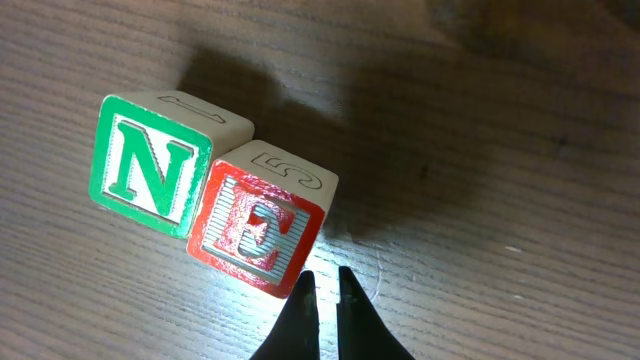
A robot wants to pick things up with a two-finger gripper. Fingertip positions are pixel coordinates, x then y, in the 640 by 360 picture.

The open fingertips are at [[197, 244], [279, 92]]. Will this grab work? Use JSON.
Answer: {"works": true}

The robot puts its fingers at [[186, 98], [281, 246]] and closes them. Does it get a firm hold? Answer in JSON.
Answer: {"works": false, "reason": "too_narrow"}

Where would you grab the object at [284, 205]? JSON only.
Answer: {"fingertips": [[199, 270], [282, 53]]}

